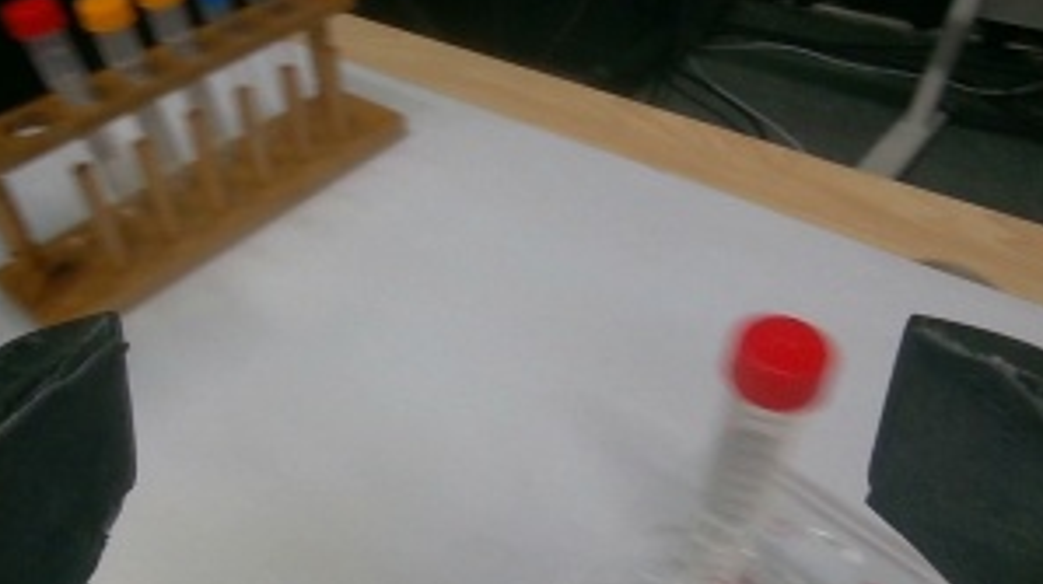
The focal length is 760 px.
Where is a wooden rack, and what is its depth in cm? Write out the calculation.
Position in the image: (152, 232)
Edges: (4, 237), (341, 90)
Size in the image = √((341 − 4)² + (237 − 90)²) = 368 px
Real size ≈ 18.9 cm
Depth = focal length × real size / size in the image = 760 × 18.9 / 368 = 39.0 cm
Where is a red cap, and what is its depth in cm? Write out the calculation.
Position in the image: (782, 358)
Edges: (764, 408), (794, 318)
Size in the image = √((794 − 764)² + (408 − 318)²) = 95 px
Real size ≈ 2.1 cm
Depth = focal length × real size / size in the image = 760 × 2.1 / 95 = 16.8 cm
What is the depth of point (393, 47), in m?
0.62
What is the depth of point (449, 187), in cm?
43.5
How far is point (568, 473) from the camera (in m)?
0.29
